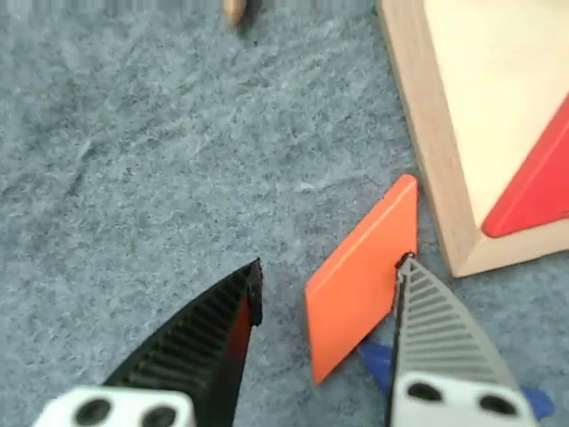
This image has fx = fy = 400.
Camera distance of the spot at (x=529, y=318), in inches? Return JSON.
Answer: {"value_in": 5.1}
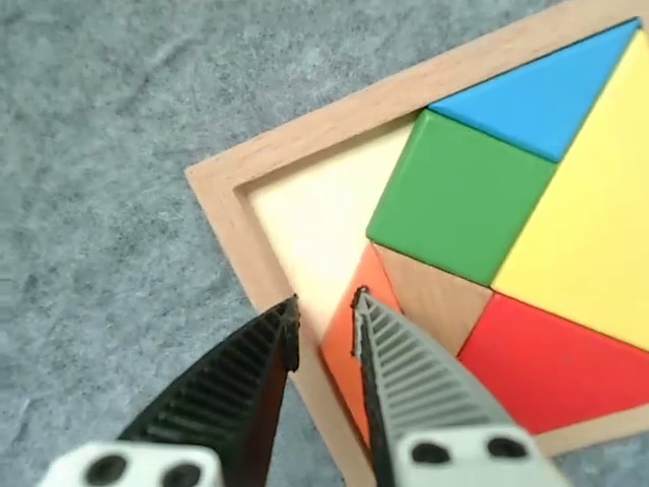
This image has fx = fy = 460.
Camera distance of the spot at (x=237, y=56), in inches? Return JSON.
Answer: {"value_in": 4.6}
